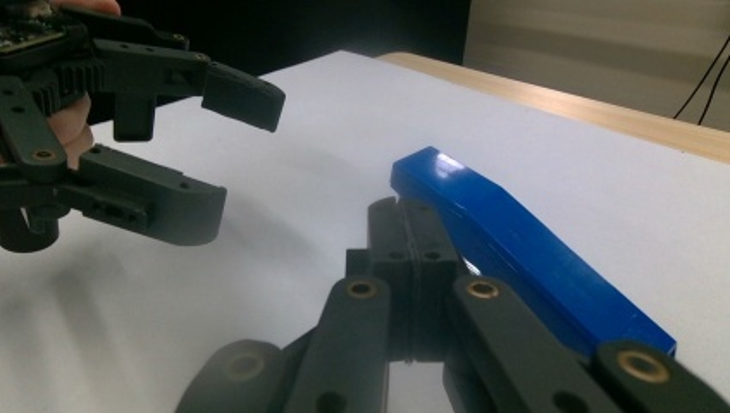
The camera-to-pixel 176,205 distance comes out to 10.8 cm.
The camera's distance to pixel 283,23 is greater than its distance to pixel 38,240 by 56.7 cm.
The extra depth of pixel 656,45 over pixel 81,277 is 84.5 cm.
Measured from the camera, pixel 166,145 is 32.3 cm away.
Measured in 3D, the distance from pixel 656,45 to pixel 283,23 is 103.7 cm.
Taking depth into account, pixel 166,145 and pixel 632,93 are 132.0 cm apart.
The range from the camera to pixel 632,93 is 113.9 cm.
